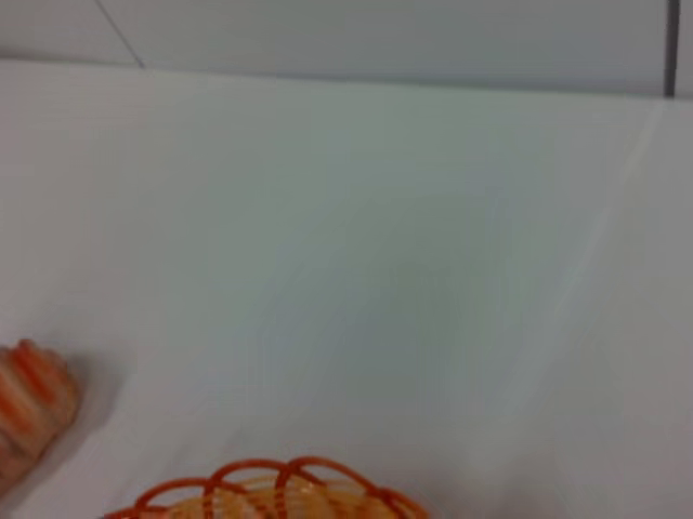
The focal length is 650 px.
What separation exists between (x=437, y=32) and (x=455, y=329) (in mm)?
190

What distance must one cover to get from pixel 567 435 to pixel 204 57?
410mm

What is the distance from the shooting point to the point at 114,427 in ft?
1.153

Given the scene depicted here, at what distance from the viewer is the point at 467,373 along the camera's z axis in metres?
0.302

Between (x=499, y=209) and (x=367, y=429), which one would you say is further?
(x=499, y=209)

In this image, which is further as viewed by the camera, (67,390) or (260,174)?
(260,174)

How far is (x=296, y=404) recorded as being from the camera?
12.66 inches

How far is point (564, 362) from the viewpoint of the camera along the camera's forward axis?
28.9 centimetres

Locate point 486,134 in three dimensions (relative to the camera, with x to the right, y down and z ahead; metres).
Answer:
(0.079, -0.075, 0.392)

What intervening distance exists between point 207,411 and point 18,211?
0.281m

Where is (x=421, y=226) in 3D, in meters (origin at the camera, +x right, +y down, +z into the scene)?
(0.038, -0.019, 0.365)

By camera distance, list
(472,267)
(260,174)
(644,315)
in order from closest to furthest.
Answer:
(644,315) → (472,267) → (260,174)

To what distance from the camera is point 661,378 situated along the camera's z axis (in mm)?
271

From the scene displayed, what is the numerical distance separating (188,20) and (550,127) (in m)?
0.286

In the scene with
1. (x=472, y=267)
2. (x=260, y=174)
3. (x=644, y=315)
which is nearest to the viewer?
(x=644, y=315)

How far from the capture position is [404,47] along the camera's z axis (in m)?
0.421

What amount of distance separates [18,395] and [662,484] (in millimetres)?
298

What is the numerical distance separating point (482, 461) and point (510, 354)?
0.051 meters

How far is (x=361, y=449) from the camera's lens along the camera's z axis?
29.6 centimetres

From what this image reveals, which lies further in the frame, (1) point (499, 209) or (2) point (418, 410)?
(1) point (499, 209)

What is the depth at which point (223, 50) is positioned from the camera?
1.683 feet

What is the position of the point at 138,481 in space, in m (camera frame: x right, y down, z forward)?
(-0.106, 0.109, 0.326)

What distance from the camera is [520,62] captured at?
0.391m
